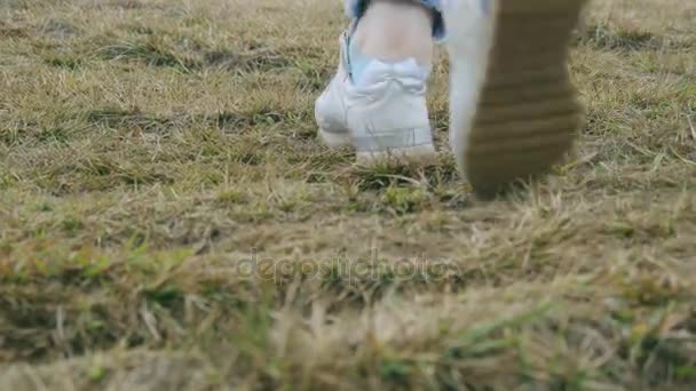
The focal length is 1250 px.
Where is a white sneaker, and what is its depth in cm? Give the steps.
Location: (377, 111)
Endpoints: (329, 86), (432, 140)
Span in the image = √((432 - 329)² + (140 - 86)²) = 116 px
Physical span ≈ 11.0 cm
Distance = focal length · physical span / span in the image = 1250 · 11.0 / 116 = 118.5 cm
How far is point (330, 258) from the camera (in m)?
0.973
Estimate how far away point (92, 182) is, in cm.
120.3
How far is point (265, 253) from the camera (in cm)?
98.8
